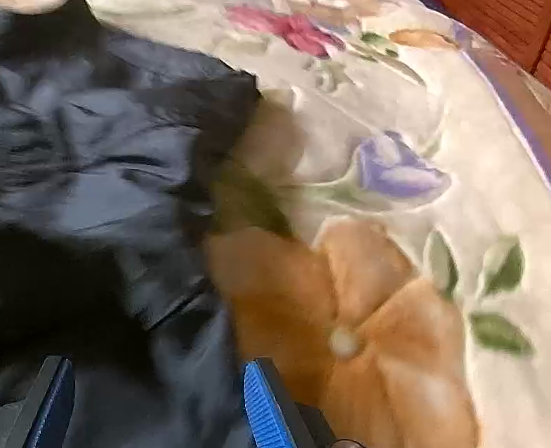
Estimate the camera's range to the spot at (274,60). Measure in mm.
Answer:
396 millimeters.
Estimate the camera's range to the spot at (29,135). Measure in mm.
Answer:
221 millimeters.
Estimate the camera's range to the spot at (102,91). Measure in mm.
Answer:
261 millimeters.
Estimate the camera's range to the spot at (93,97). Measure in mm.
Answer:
254 millimeters.
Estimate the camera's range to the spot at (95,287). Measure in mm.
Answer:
144 millimeters.
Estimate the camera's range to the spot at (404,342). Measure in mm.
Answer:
199 millimeters.
